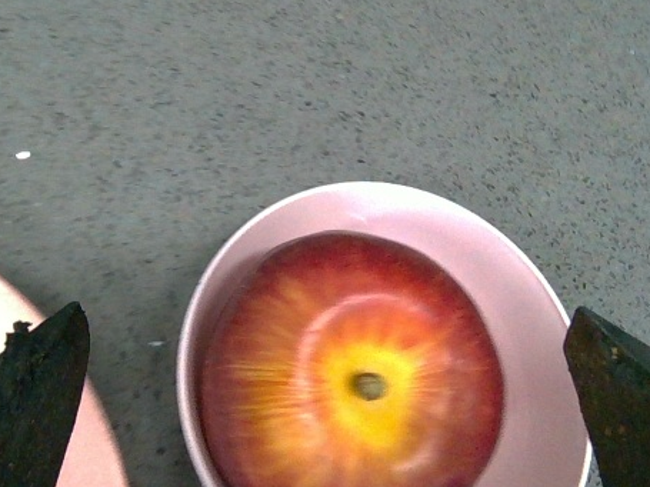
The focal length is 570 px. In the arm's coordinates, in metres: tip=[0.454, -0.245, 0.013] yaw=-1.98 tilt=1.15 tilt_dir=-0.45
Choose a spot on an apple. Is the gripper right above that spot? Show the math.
Apple: pixel (350, 392)
Where the gripper would land: (300, 385)
Offset right in the picture ~ 0.011 m
Offset up in the picture ~ -0.001 m
Picture right, in the arm's axes = (cos(yaw), sin(yaw)) = (cos(-1.98), sin(-1.98)) = (-0.398, -0.917)
Picture up, in the arm's axes = (-sin(yaw), cos(yaw)) = (0.917, -0.398)
Move = offset right * picture right + offset up * picture up = 0.011 * (-0.398, -0.917) + (-0.001) * (0.917, -0.398) = (-0.005, -0.010) m
Goal = tip + move = (0.454, -0.245) + (-0.005, -0.010) = (0.449, -0.255) m
Distance to move = sqrt((-0.005)**2 + (-0.010)**2) = 0.011 m
Lined up (within 0.02 m)? 0.011 < 0.02, so yes
